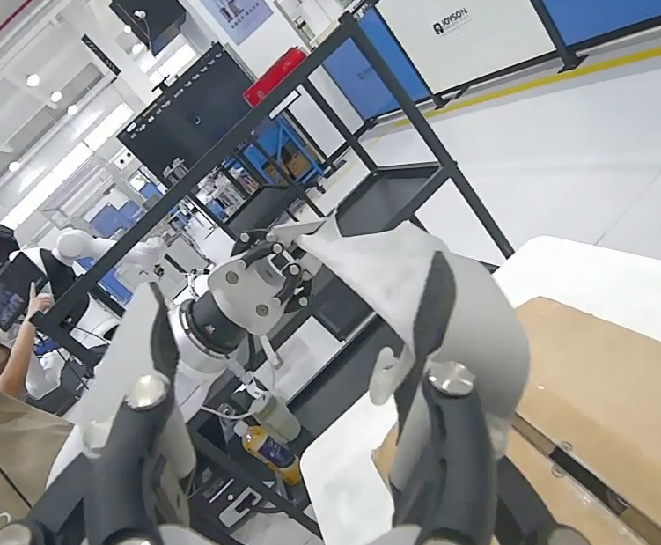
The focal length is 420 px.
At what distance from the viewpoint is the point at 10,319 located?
1245mm

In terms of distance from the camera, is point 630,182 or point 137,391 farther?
point 630,182

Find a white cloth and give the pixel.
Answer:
(376,278)

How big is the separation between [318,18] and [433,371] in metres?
5.587

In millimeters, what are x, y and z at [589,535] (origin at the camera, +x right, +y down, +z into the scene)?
(156, 160, 259)

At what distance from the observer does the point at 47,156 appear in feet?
15.248

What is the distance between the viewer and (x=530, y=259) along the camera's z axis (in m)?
0.730

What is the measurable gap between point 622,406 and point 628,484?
57 mm

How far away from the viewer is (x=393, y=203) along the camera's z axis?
917mm

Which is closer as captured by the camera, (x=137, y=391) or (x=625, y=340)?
(x=137, y=391)

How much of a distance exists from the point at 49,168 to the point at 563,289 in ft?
18.055

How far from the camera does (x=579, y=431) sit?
296 mm

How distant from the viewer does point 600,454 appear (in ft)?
0.907

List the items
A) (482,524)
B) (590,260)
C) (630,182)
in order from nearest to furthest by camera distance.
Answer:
(482,524)
(590,260)
(630,182)

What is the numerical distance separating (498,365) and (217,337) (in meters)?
0.328

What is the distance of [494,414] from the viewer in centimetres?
9.1

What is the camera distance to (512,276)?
72.9 centimetres

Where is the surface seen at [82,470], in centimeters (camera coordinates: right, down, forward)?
(-4.5, 3.7, 7.6)
